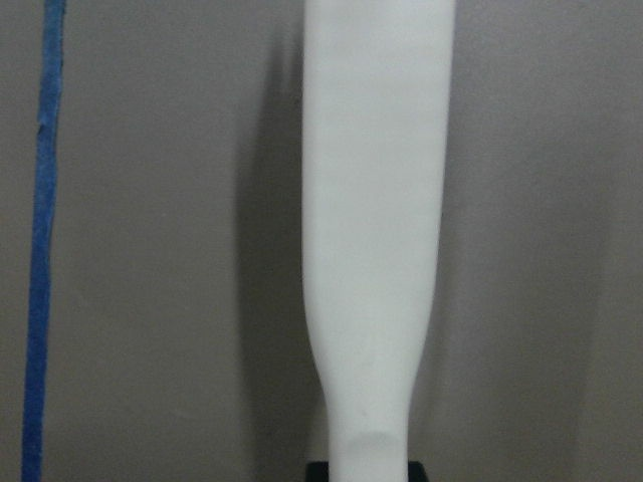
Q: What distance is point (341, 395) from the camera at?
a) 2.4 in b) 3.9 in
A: b)
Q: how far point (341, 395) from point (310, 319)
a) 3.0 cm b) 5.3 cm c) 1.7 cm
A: c)
